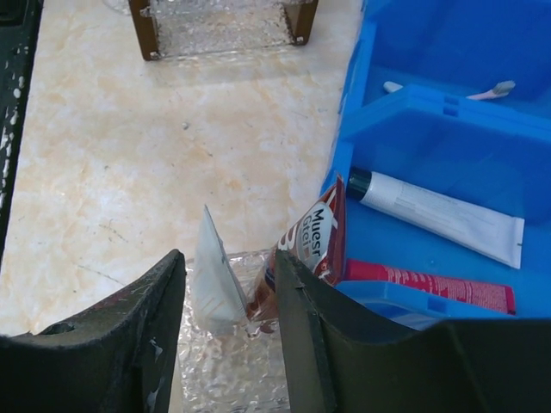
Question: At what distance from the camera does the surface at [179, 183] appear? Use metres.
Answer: Approximately 0.351 m.

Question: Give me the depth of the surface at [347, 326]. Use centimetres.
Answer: It's about 7.7 cm away.

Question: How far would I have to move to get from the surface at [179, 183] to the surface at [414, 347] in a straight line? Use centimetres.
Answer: 32.8 cm or so.

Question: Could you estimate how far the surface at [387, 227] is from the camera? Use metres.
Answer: The camera is 0.355 m from the surface at [387, 227].

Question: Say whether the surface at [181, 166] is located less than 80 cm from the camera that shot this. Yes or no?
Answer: Yes.

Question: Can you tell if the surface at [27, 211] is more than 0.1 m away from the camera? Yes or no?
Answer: Yes.

